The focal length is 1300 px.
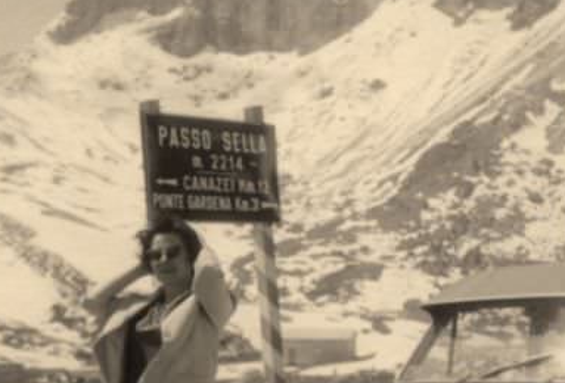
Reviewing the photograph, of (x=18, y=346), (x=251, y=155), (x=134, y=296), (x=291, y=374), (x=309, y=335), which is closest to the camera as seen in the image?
(x=134, y=296)

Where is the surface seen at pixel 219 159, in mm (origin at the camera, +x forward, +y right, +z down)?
(9417, -457, -227)

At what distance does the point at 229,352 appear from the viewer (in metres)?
38.6

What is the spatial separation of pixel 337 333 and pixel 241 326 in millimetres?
14433

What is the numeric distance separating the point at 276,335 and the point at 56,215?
140 ft

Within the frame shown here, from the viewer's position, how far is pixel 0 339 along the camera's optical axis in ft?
108

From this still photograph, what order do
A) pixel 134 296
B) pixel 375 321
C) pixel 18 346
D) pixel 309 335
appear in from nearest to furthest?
pixel 134 296 < pixel 18 346 < pixel 309 335 < pixel 375 321

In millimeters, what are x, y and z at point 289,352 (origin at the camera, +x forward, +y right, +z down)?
(52810, 299, 6599)

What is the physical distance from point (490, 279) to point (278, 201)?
12.0 ft

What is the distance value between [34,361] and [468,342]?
2494 cm

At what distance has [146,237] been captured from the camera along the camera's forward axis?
5395 millimetres

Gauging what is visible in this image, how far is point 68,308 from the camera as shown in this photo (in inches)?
1469

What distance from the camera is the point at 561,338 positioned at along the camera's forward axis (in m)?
5.69

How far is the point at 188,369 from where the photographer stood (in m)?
5.14

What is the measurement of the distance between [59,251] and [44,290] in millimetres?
3785

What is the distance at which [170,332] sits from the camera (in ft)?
16.9

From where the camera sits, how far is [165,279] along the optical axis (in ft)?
17.5

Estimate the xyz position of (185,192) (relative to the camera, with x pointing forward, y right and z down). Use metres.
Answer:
(9.16, -0.68, 0.01)

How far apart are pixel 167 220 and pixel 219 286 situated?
40 centimetres

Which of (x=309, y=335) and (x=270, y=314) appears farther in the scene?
(x=309, y=335)

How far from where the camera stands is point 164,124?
29.9ft

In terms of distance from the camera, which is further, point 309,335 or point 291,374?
point 309,335

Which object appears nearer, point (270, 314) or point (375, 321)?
point (270, 314)
